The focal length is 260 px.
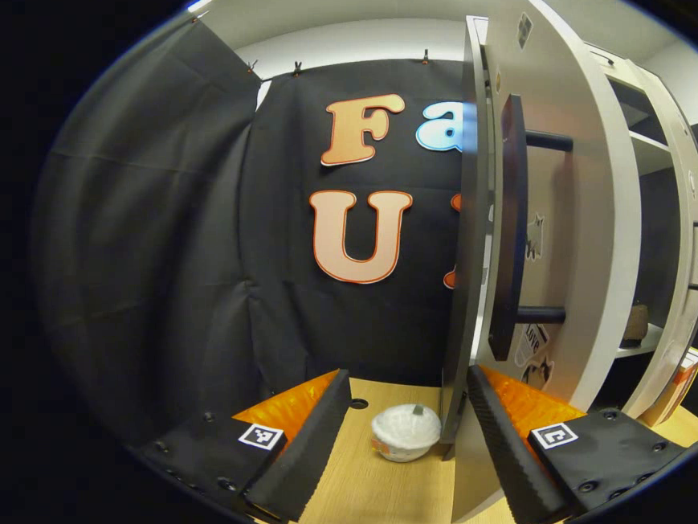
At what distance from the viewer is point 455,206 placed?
27.16 inches

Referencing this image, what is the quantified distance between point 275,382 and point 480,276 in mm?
947

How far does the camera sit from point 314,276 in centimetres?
88.7

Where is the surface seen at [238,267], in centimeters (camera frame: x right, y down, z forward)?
(-37.7, 2.1, 82.0)

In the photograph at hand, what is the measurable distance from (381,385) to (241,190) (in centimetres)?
88.0

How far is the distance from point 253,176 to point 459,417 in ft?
3.149

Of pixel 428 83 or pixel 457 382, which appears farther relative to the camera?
pixel 428 83

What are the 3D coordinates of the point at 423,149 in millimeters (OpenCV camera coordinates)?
(219, -407, 715)

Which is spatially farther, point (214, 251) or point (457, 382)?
point (214, 251)

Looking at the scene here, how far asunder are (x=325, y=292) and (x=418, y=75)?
992 mm

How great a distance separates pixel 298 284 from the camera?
0.918 m

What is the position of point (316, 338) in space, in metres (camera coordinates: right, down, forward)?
(-0.130, 0.321, 0.921)

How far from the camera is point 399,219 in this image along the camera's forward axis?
2.454 ft

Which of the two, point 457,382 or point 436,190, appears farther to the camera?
point 436,190

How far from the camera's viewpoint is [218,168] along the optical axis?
74.2cm

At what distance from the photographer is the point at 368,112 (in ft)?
2.564

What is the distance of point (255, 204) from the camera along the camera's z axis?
33.04 inches

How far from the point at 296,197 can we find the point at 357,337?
1.942 feet

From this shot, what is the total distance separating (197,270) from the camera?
710 mm

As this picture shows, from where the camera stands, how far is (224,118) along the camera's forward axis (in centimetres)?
72.1

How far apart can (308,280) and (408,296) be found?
356 mm
